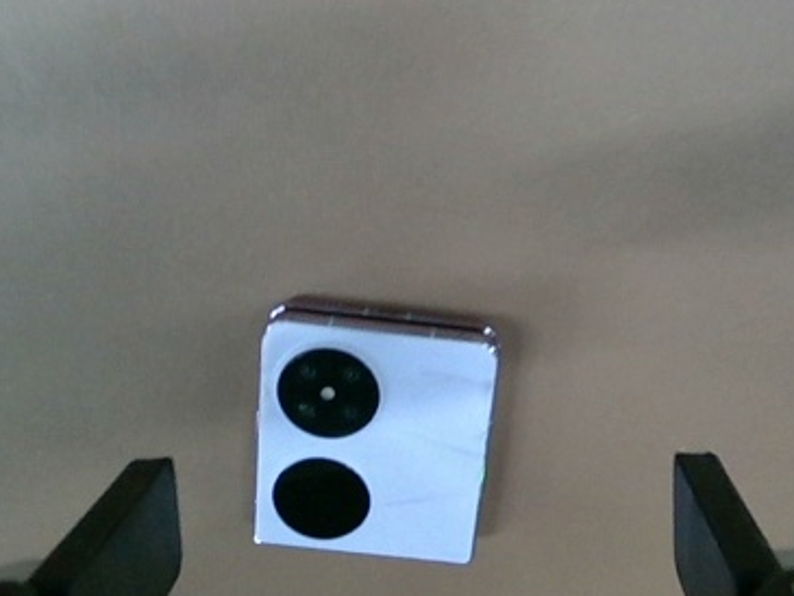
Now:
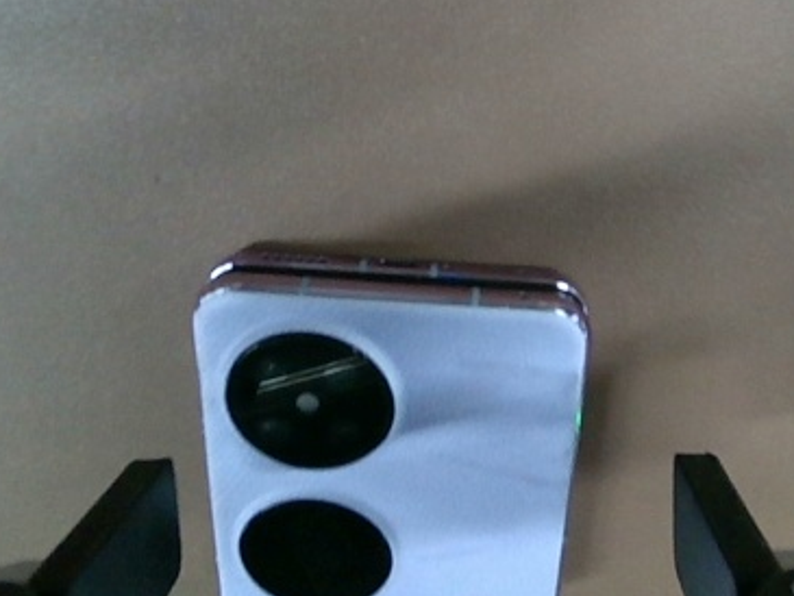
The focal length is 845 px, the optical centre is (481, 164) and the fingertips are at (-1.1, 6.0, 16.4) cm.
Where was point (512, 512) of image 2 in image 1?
[448, 473]
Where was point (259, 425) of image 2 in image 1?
[296, 406]
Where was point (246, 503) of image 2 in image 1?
[281, 460]
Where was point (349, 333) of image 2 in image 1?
[356, 351]
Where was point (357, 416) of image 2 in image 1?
[356, 403]
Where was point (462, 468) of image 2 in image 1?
[418, 441]
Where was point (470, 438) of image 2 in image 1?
[425, 421]
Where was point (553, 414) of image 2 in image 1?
[476, 408]
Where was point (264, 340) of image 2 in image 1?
[304, 352]
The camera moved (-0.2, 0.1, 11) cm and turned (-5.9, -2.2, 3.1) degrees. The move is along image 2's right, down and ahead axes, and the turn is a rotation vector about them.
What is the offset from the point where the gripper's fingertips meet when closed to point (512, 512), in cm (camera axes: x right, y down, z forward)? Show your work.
Match in image 1: (448, 473)
Lens distortion: small
With the camera's turn undone = (448, 473) rotated by (5.9, 2.2, -3.1) degrees = (495, 378)
Shift in y = 378 - 512 = -134 px
Pixels from centre = 378 - 164 = 214 px
Depth = (focal length × move down - pixels from centre × move ahead) / shift = (845 × 0.1 - 214 × 11) / (-134) = (84.5 - 2354) / (-134) = -2269.5 / (-134) = 16.9 cm
Right of the camera = (x - centre x) × depth / focal length = (512 - 481) × 16.9 / 845 = 0.6 cm
Down from the camera = (y - centre y) × depth / focal length = (512 - 164) × 16.9 / 845 = 7.0 cm
Offset = (right, down, depth) - fingertips = (0.6, 7.0, 16.9) - (-1.1, 6.0, 16.4) = (1.7, 1.0, 0.5) cm
Would closing now pinch that exact spot? maybe
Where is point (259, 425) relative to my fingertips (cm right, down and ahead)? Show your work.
Match in image 1: (296, 406)
Lens distortion: small
With the camera's turn undone = (296, 406) rotated by (5.9, 2.2, -3.1) degrees = (344, 321)
Shift in y = 321 - 425 = -104 px
Pixels from centre = 321 - 164 = 157 px
Depth = (focal length × move down - pixels from centre × move ahead) / shift = (845 × 0.1 - 157 × 11) / (-104) = (84.5 - 1727) / (-104) = -1642.5 / (-104) = 15.8 cm
Right of the camera = (x - centre x) × depth / focal length = (259 - 481) × 15.8 / 845 = -4.2 cm
Down from the camera = (y - centre y) × depth / focal length = (425 - 164) × 15.8 / 845 = 4.9 cm
Offset = (right, down, depth) - fingertips = (-4.2, 4.9, 15.8) - (-1.1, 6.0, 16.4) = (-3.1, -1.1, -0.6) cm
Would closing now pinch that exact spot? maybe
